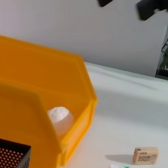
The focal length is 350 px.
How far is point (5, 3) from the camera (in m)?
0.809
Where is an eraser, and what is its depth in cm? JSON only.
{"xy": [146, 155], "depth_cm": 47.7}
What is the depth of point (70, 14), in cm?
81.2
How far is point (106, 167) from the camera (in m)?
0.461
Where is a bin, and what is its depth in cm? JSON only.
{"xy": [11, 69], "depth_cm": 50.5}
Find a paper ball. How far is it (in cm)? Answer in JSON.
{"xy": [59, 116], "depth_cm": 46.6}
